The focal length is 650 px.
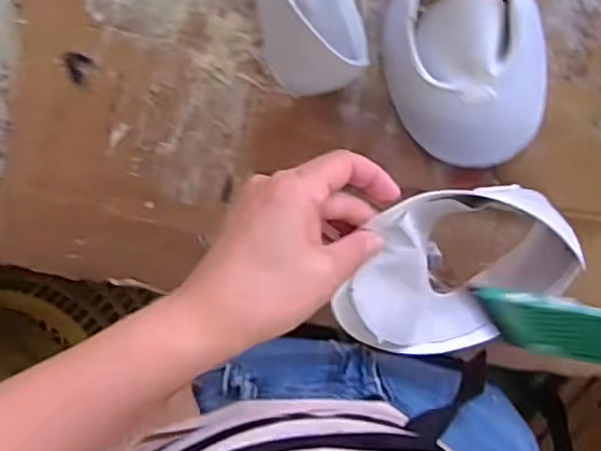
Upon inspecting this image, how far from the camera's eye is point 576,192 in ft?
1.562

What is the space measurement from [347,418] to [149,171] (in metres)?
0.247

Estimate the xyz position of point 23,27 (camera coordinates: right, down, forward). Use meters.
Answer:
(-0.203, -0.149, 0.496)

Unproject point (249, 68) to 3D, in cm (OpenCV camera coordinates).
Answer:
(-3.6, -11.9, 48.2)

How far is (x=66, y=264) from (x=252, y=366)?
19.7 cm

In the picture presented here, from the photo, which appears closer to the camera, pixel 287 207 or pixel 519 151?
pixel 287 207

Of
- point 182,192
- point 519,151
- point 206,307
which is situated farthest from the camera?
point 182,192

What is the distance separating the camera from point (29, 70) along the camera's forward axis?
1.656ft

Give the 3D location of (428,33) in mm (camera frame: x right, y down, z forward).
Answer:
(87, -131, 423)

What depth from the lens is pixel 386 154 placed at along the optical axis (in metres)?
0.482

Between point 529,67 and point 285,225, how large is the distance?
236 millimetres

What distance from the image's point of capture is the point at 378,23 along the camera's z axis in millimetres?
449

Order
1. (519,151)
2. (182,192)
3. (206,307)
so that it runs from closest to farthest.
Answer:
1. (206,307)
2. (519,151)
3. (182,192)

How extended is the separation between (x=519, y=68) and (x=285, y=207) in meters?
0.216

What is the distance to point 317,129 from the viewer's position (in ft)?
1.583

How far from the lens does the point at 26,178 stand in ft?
1.720

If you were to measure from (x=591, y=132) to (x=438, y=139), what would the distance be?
11.8cm

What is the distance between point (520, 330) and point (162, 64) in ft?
1.062

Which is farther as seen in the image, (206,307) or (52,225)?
(52,225)

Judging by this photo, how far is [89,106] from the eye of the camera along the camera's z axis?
1.660ft

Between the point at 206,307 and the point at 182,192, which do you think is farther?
the point at 182,192

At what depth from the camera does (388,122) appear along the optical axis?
1.556 ft

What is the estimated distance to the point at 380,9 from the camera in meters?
0.448
